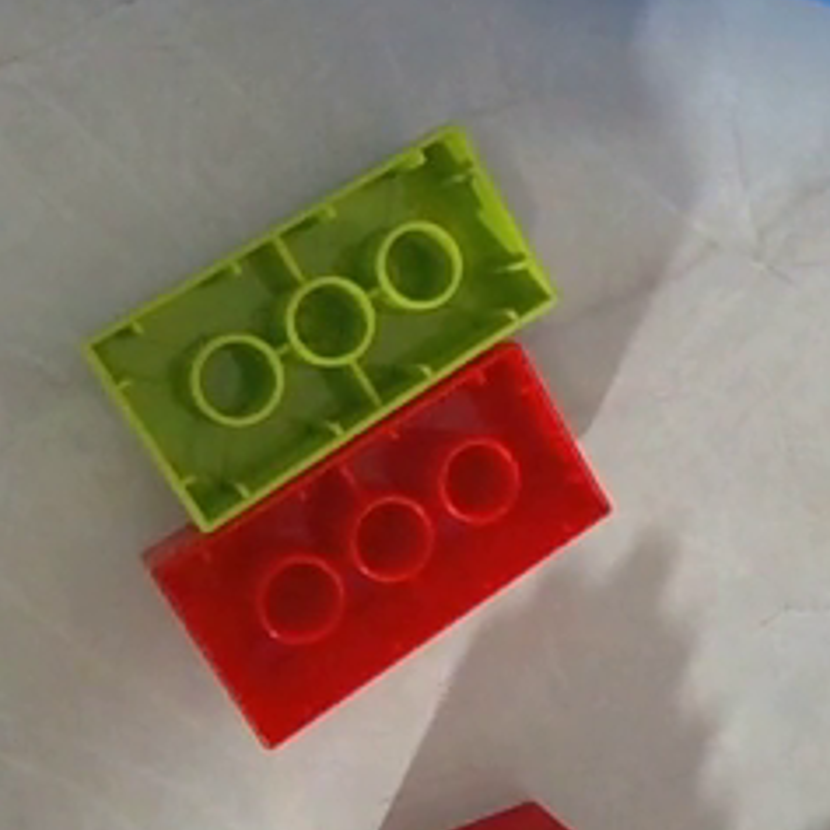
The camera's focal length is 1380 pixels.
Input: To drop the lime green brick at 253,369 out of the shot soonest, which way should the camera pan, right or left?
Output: right
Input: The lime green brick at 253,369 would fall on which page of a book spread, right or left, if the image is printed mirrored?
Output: right
